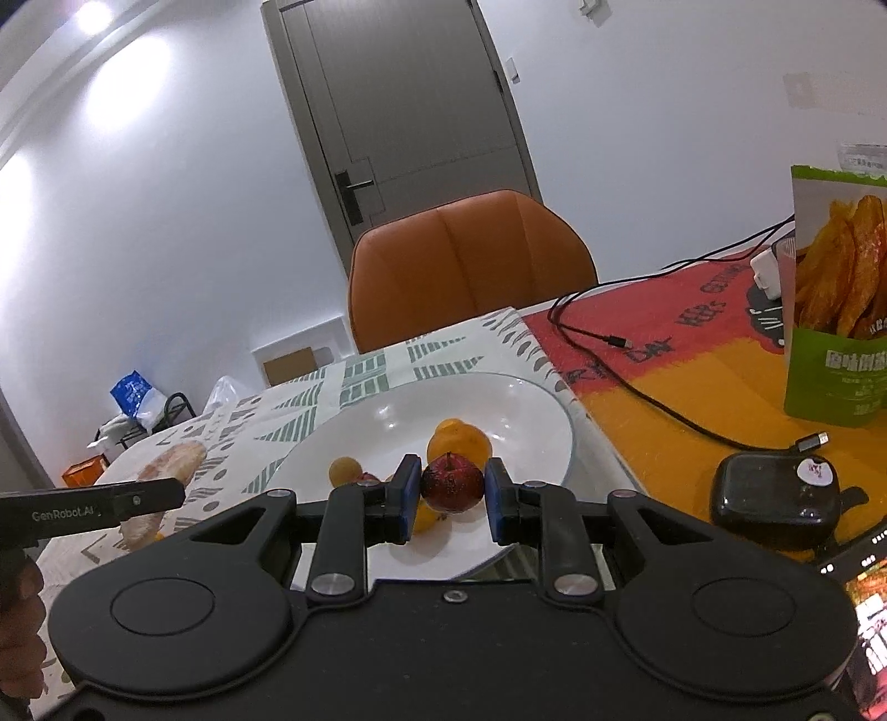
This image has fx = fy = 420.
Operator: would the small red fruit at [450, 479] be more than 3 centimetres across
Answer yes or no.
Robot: no
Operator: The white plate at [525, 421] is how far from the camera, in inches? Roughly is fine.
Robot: About 10 inches from the camera.
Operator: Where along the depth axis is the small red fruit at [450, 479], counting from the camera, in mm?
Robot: Roughly 122 millimetres.
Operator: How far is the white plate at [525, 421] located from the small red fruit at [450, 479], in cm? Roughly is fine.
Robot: roughly 15 centimetres
